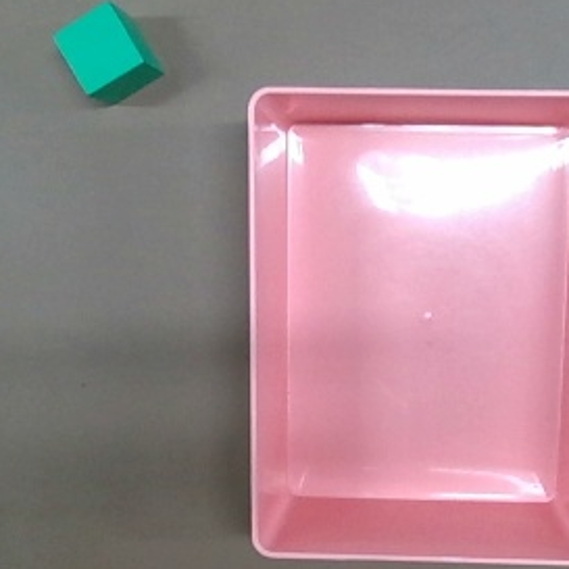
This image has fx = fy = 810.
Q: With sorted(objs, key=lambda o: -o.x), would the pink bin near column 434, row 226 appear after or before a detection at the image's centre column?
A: before
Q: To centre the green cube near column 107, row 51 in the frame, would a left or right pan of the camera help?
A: left
